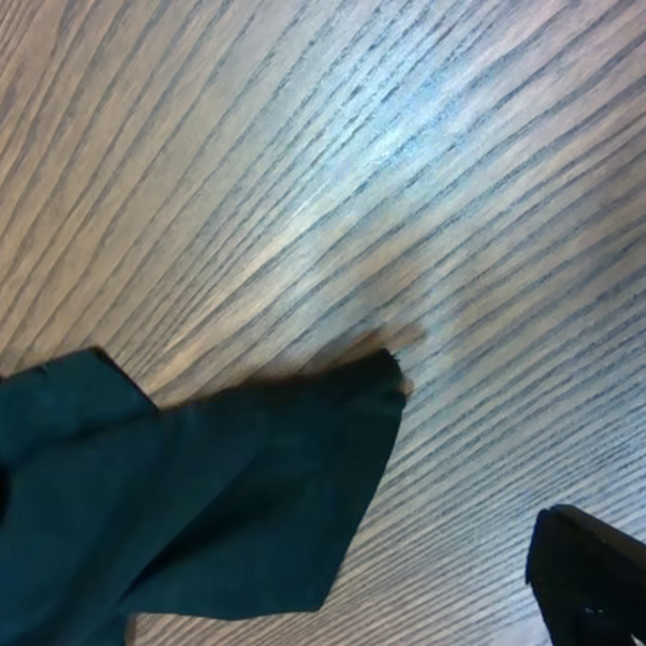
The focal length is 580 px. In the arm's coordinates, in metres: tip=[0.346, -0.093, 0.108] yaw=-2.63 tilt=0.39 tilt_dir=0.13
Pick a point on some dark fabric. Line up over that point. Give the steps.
Dark fabric: at (182, 510)
Going straight down, the gripper lands at: (380, 333)
Error right in the picture ≈ -0.069 m
Error up in the picture ≈ -0.076 m
Picture right, in the arm's axes = (cos(yaw), sin(yaw)) = (cos(-2.63), sin(-2.63)) = (-0.872, -0.490)
Picture up, in the arm's axes = (-sin(yaw), cos(yaw)) = (0.490, -0.872)
Move = error right × picture right + error up × picture up = -0.069 × (-0.872, -0.490) + (-0.076) × (0.490, -0.872) = (0.023, 0.100) m
Target = tip + move = (0.346, -0.093) + (0.023, 0.100) = (0.369, 0.007) m
Length of the move = √(0.023² + 0.100²) = 0.103 m
Lined up already (within 0.02 m)? 0.103 ≥ 0.02, so no
